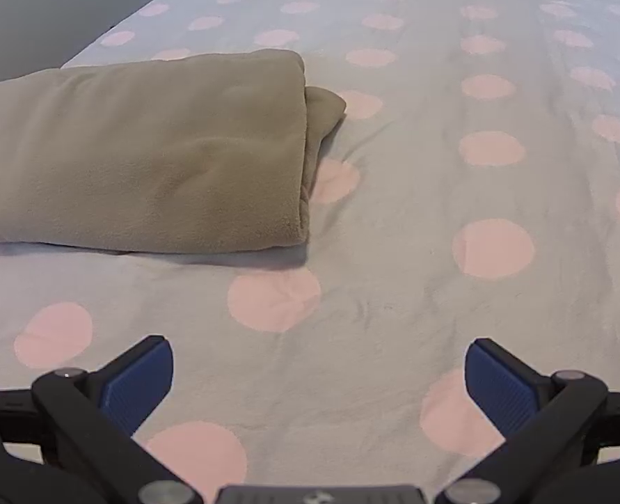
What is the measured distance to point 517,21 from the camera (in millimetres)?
792

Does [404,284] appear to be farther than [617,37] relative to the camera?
No

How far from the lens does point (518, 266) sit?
402 millimetres

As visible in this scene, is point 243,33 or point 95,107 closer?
point 95,107

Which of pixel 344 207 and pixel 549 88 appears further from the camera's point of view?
pixel 549 88

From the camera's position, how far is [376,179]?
499 millimetres

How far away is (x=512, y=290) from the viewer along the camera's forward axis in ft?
1.264

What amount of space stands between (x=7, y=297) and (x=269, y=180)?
258 mm

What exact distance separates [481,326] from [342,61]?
47.5cm

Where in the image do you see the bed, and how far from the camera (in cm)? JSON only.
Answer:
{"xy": [539, 141], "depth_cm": 53.5}

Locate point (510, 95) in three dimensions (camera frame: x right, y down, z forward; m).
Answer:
(0.254, -0.197, 0.611)

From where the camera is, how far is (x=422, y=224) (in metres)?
0.445

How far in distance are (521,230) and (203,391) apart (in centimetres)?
29.5

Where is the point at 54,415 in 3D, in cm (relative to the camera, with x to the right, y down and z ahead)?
(-4.1, 2.7, 7.5)

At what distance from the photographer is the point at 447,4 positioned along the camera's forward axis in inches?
33.74

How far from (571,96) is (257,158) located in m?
0.445

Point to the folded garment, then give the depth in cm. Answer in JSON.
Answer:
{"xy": [108, 155], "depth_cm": 43.3}

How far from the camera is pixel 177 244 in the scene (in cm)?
41.8

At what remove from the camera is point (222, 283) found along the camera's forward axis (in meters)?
0.406
